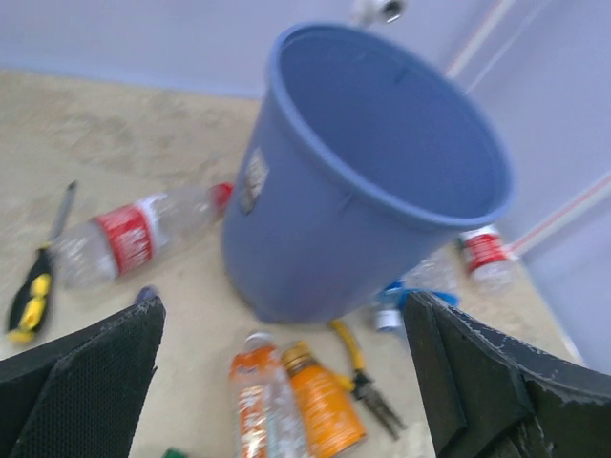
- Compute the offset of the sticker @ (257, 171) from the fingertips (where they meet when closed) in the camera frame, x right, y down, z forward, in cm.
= (-4.0, -7.6, 21.1)
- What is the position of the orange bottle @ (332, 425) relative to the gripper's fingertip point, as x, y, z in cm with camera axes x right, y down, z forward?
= (2.8, 16.3, 24.8)
